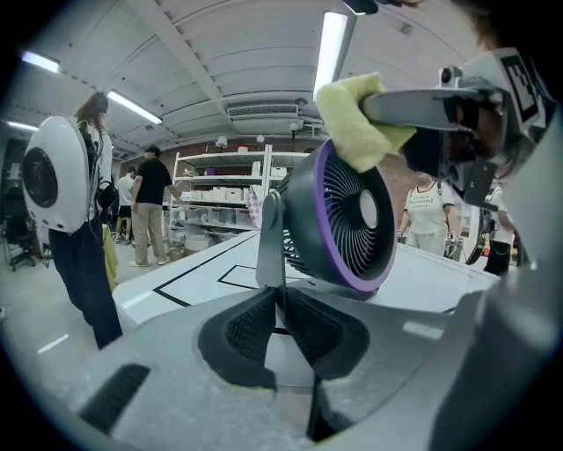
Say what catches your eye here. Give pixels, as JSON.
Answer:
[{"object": "strip light", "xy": [332, 40]}, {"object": "round white pack", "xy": [54, 175]}, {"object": "bare ribbed ceiling", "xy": [220, 53]}]

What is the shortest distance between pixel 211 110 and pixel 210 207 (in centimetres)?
207.7

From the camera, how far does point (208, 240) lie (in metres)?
1.914

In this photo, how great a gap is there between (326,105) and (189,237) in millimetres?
2283

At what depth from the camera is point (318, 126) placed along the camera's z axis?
220.2cm

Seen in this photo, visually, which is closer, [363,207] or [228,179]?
[363,207]

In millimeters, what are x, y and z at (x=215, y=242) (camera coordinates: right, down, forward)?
(-1171, 368, 2178)

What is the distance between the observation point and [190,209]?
2.161 metres

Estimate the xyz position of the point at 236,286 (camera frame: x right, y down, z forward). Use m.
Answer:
(-0.066, 0.094, 0.176)

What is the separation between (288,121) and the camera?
7.051 ft

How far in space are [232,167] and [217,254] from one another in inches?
115.87

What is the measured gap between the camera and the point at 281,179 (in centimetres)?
210.6

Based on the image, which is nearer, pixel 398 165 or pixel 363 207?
pixel 363 207

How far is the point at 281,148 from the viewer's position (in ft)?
8.931

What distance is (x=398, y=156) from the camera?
2.521m

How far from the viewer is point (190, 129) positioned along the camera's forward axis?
2.645 meters

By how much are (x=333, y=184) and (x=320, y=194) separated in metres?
0.035

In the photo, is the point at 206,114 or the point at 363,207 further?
the point at 206,114
